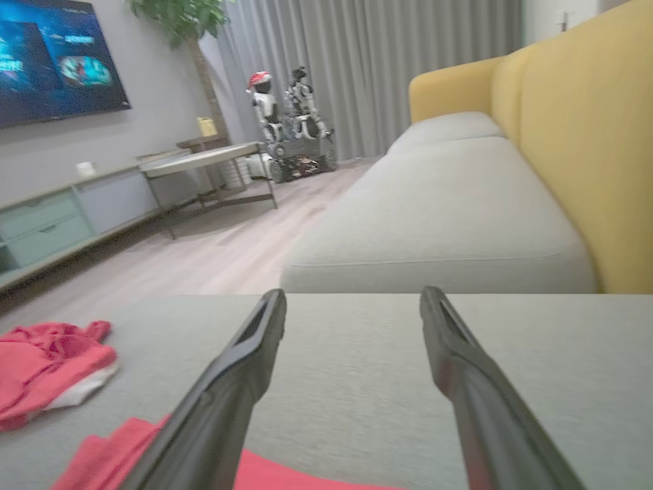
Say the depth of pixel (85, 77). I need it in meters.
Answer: Roughly 2.45 metres
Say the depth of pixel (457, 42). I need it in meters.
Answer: Roughly 3.13 metres
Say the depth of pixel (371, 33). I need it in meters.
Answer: Roughly 3.35 metres
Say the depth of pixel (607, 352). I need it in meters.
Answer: Roughly 0.24 metres
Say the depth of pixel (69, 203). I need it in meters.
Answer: Roughly 2.04 metres
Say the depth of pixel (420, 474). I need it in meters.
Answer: Roughly 0.19 metres
